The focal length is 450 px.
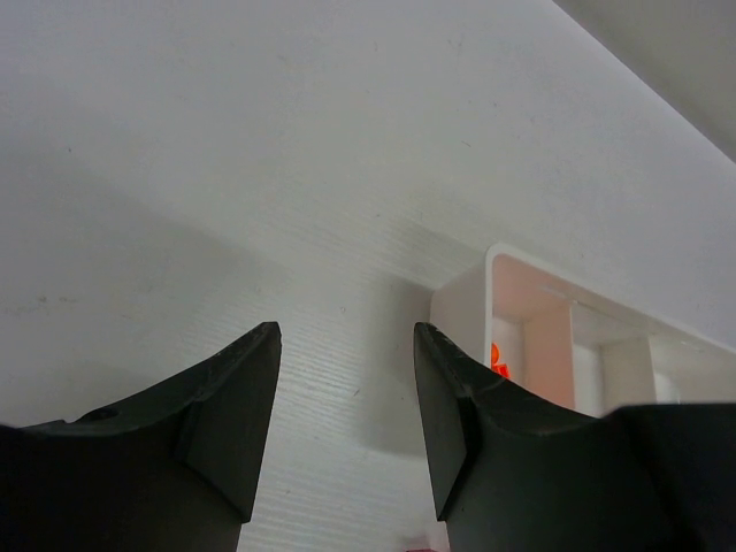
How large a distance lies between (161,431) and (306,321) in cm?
17.4

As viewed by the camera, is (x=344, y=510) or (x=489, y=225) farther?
(x=489, y=225)

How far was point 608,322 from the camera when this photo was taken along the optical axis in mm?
306

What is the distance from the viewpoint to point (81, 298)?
190 millimetres

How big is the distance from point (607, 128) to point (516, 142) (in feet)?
0.52

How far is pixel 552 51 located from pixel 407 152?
260 mm

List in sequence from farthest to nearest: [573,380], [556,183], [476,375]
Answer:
1. [556,183]
2. [573,380]
3. [476,375]

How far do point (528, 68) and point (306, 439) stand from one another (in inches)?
15.28

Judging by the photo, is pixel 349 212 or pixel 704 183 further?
pixel 704 183

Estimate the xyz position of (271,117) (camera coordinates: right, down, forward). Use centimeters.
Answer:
(-5.8, -9.7, 26.4)

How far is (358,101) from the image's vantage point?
301 mm

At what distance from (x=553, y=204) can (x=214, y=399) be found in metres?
0.36

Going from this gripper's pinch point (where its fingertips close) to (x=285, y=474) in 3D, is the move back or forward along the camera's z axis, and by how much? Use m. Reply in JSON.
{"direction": "forward", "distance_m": 0.061}

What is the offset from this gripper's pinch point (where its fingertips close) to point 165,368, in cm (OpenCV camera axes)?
(-8.5, 2.2, 4.8)

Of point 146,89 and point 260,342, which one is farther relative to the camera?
point 146,89

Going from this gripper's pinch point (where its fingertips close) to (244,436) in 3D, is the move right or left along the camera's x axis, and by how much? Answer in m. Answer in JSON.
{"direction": "left", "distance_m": 0.024}

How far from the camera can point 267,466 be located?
20.7cm

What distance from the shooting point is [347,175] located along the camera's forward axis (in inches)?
10.99

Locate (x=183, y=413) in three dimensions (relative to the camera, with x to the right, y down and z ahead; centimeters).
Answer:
(-3.1, 2.2, 7.5)

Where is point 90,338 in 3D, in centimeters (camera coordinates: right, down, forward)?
(-11.8, 2.4, 18.7)

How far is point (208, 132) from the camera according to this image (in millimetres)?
241

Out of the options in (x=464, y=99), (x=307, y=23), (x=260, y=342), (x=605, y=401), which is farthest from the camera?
(x=464, y=99)

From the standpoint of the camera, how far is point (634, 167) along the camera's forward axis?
468 millimetres

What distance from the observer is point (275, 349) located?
0.471ft

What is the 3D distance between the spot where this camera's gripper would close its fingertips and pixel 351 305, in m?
0.10

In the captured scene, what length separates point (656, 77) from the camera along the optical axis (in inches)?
22.34

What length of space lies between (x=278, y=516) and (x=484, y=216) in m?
0.24
